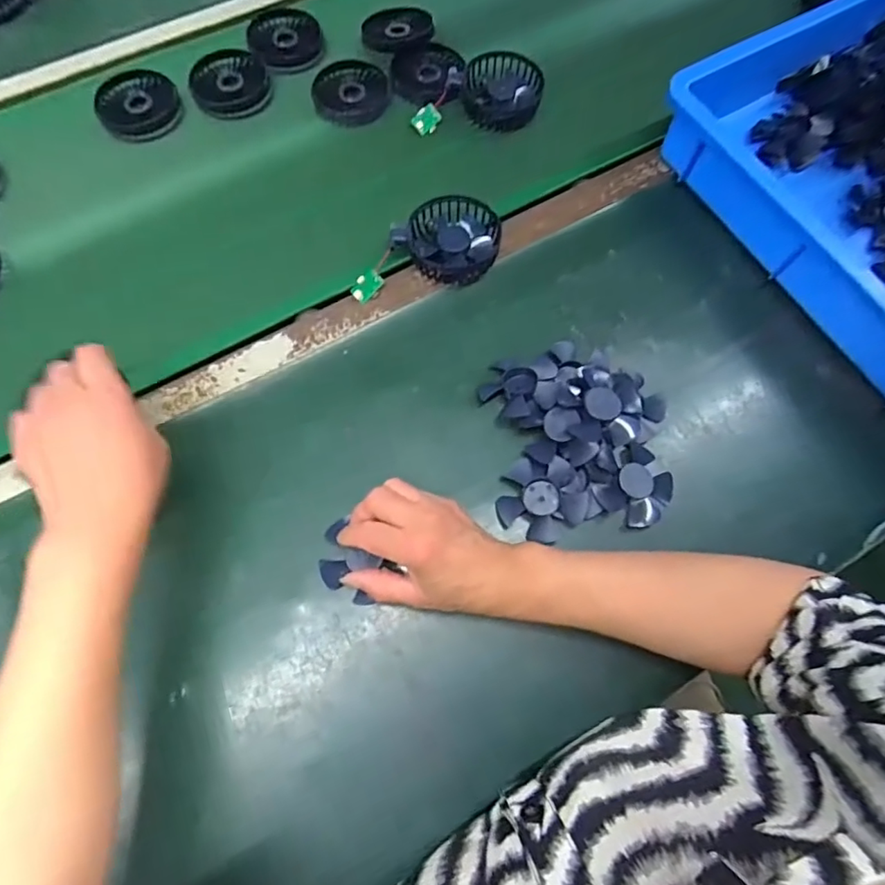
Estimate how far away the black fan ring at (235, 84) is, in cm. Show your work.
Endpoints: (188, 84), (272, 84)
Actual size ≈ 9.4 cm
Size in pixels = 272 - 188 = 84 px
Focal length ≈ 550 px
Distance = focal length · actual size / size in pixels = 550 · 9.4 / 84 = 61.5 cm
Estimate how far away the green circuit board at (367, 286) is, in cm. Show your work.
Endpoints: (378, 273), (355, 300)
Actual size ≈ 3.4 cm
Size in pixels = √((378 - 355)² + (300 - 273)²) = 35 px
Distance = focal length · actual size / size in pixels = 550 · 3.4 / 35 = 53.4 cm
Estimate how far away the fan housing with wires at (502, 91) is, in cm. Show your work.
Endpoints: (460, 91), (543, 91)
Actual size ≈ 9.2 cm
Size in pixels = 543 - 460 = 83 px
Distance = focal length · actual size / size in pixels = 550 · 9.2 / 83 = 61.0 cm
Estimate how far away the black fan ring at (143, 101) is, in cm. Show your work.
Endpoints: (94, 105), (182, 105)
Actual size ≈ 9.8 cm
Size in pixels = 182 - 94 = 88 px
Distance = focal length · actual size / size in pixels = 550 · 9.8 / 88 = 61.2 cm
